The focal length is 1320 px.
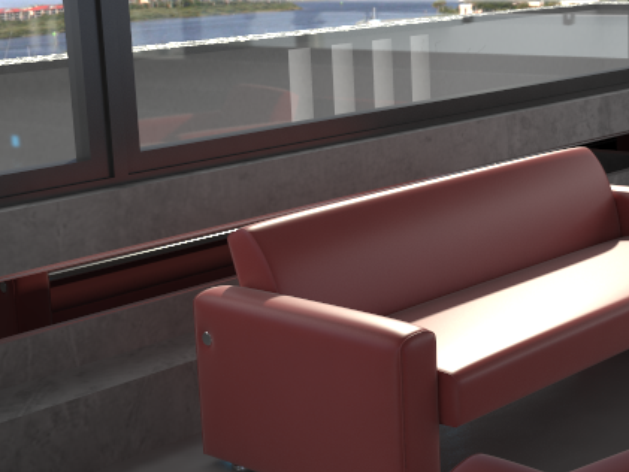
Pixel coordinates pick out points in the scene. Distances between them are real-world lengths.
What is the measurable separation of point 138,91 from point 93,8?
0.42m

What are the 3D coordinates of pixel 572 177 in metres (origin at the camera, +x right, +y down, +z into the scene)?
(1.21, -0.28, 6.14)

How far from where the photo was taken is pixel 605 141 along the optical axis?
7758 mm

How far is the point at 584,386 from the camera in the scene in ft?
18.4

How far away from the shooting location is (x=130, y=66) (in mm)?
5415

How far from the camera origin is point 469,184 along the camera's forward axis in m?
5.68

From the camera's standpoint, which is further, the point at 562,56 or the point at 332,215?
the point at 562,56

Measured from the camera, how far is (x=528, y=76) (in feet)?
24.3

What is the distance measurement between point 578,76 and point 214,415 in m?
3.72

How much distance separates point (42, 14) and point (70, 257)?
0.94 m

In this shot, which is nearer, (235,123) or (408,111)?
(235,123)

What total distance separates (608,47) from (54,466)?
454cm

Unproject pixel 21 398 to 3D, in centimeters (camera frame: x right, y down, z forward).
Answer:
(-107, 59, 495)

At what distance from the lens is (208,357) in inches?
191

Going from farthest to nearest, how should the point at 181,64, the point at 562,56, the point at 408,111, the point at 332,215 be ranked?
the point at 562,56, the point at 408,111, the point at 181,64, the point at 332,215

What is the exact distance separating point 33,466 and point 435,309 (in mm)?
1573

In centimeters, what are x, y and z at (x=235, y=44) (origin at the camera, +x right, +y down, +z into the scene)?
(-34, -84, 586)

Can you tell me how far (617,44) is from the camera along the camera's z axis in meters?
8.00

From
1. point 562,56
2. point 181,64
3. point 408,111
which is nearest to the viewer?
point 181,64

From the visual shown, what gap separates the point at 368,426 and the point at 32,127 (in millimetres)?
1854

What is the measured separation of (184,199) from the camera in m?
5.57

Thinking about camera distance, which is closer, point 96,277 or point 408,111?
point 96,277

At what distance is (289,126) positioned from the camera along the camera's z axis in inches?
239
